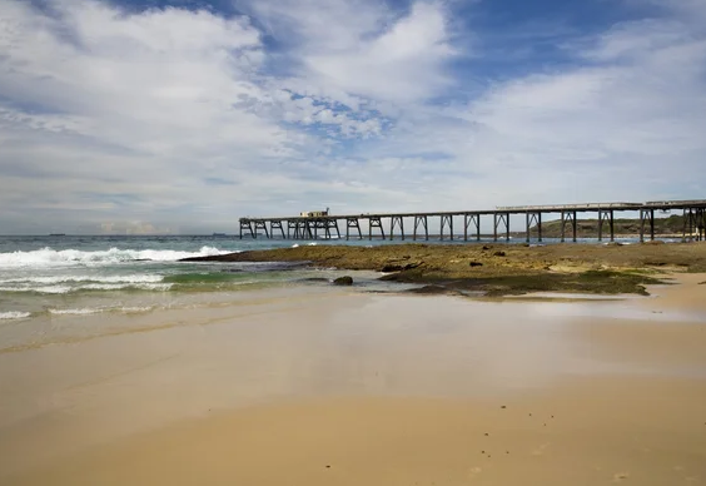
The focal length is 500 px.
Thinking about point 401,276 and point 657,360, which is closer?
point 657,360

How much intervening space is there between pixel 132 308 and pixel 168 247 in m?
60.3

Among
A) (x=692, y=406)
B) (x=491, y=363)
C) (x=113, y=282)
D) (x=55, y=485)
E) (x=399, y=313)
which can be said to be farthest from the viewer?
(x=113, y=282)

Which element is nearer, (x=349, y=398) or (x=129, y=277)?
(x=349, y=398)

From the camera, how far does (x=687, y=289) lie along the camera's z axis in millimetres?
14610

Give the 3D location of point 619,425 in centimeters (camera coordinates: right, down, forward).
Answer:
(237, 163, 447)

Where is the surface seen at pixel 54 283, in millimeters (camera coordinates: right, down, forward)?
(-11545, 1577, 19237)

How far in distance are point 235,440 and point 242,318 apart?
6.94m

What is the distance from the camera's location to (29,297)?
14.9m

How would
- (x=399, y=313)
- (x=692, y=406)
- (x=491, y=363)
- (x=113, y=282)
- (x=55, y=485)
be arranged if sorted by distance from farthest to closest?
(x=113, y=282), (x=399, y=313), (x=491, y=363), (x=692, y=406), (x=55, y=485)

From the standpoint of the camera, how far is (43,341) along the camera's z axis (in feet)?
28.8

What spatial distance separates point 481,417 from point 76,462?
351 centimetres

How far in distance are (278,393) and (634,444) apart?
3.49 metres

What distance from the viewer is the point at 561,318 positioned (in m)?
10.1

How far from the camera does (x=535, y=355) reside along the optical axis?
23.4 ft

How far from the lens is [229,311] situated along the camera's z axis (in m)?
12.4

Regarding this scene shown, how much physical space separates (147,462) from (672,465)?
4018 millimetres

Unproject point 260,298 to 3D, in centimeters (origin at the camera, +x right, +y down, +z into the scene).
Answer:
(-281, 170, 1520)

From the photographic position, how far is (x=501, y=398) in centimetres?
523

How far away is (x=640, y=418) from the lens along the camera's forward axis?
461cm

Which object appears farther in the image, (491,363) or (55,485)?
(491,363)

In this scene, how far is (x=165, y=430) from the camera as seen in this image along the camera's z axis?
15.2 feet

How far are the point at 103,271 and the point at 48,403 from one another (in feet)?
78.9
